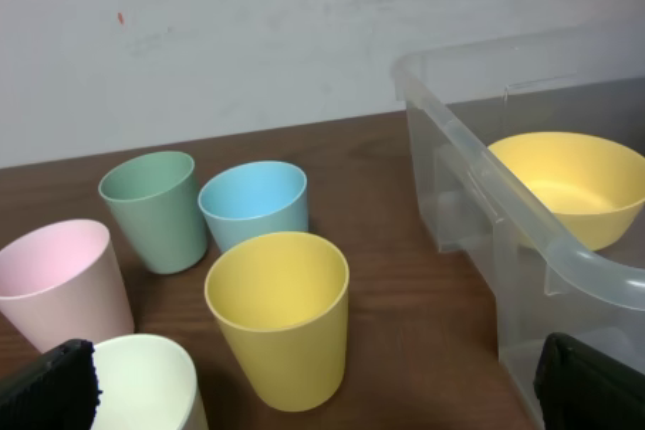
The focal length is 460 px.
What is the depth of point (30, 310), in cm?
26.5
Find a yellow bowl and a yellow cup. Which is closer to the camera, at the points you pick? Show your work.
Yellow bowl: at (586, 175), depth ≈ 36.4 cm
Yellow cup: at (277, 281), depth ≈ 28.5 cm
Depths: 28.5 < 36.4
Closer: yellow cup
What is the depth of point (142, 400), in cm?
22.9
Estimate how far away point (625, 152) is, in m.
0.335
